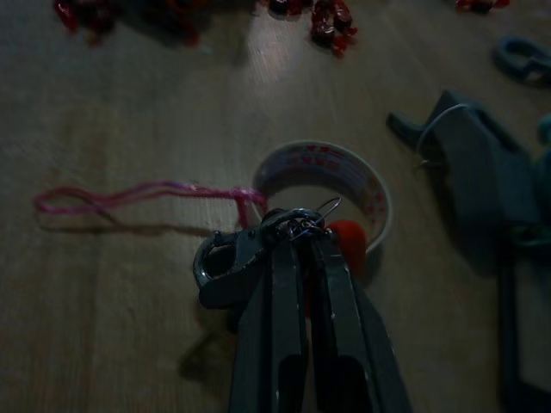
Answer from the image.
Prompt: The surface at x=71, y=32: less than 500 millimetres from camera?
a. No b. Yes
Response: b

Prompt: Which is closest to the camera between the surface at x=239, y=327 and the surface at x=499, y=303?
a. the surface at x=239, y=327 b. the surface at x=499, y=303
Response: a

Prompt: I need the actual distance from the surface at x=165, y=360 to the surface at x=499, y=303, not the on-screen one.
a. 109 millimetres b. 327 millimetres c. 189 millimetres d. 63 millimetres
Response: c

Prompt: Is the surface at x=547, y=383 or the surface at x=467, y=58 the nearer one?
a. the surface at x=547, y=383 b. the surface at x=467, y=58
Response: a

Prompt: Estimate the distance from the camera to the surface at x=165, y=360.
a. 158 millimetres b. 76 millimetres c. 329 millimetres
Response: a

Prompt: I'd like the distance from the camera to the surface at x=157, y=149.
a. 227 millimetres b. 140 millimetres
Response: a

